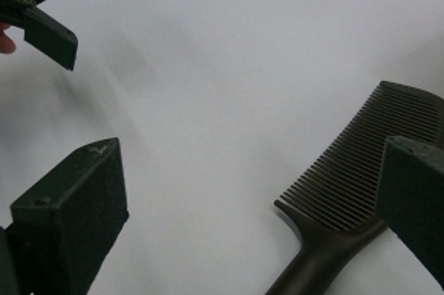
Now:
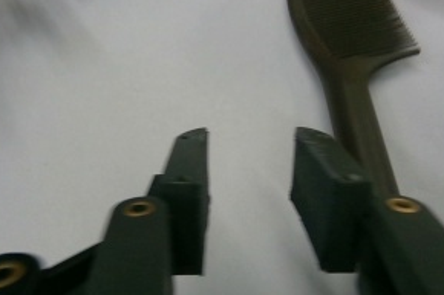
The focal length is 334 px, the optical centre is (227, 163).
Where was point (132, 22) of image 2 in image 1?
[186, 126]
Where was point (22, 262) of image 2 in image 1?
on the gripper
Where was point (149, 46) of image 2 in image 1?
[204, 159]
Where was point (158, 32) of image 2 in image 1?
[215, 145]
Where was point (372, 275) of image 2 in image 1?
on the gripper
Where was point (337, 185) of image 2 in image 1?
on the gripper
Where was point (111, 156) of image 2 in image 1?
[157, 292]
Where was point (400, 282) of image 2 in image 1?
on the gripper
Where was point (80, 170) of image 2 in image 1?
out of view
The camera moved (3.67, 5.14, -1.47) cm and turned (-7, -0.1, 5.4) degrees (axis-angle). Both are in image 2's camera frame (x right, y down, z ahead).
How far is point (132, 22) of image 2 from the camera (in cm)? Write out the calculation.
In image 1: (186, 126)
Lens distortion: small
Without the rotation = (186, 126) rotated by (7, 0.1, -5.4) degrees = (180, 88)
Parallax in y = 88 − 22 = 66 px
Pixels from centre = 88 − 163 = -75 px
Depth = (focal length × move down − pixels from centre × move ahead) / parallax = (334 × 5.14 − (-75) × (-1.47)) / 66 = (1716.76 − 110.25) / 66 = 1606.51 / 66 = 24.3 cm
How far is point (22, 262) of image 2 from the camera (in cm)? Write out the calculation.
In image 1: it moves with the camera, so can't triangulate
Depth by eye ≈ 6.2 cm
